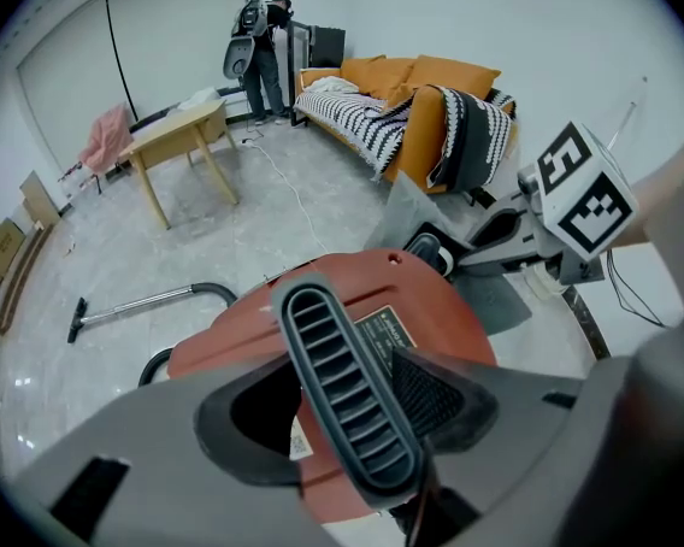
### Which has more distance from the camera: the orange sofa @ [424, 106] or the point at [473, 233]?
orange sofa @ [424, 106]

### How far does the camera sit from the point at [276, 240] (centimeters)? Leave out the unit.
73.0

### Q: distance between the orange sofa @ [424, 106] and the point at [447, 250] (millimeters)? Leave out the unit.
510

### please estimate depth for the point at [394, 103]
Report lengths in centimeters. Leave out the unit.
51.2

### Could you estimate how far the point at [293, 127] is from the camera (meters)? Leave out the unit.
1.554

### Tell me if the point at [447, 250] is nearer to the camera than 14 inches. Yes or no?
yes

